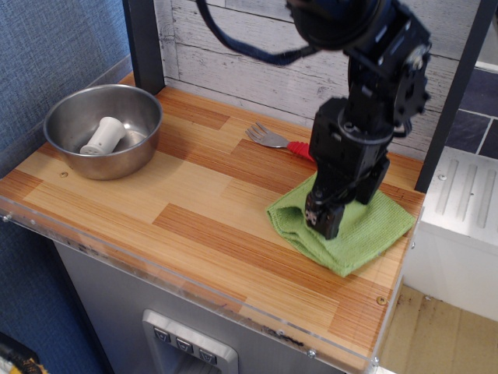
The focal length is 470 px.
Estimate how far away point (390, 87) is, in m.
0.312
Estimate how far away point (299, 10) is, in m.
0.230
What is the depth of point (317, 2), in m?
0.203
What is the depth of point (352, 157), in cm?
34.9
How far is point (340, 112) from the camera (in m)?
0.345
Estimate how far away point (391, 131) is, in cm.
33.4
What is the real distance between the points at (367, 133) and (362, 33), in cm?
9.5
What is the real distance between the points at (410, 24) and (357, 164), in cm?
11.8
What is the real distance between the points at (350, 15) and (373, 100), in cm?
10.2
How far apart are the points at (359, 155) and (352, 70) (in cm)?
6.1
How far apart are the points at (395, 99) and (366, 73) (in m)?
0.036
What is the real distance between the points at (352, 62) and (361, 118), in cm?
3.8
